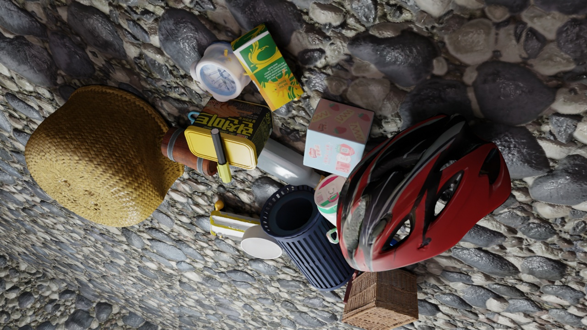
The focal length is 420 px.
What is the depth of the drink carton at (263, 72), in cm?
64.7
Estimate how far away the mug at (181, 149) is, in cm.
89.2
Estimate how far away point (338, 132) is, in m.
0.660
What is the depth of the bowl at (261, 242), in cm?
103.9
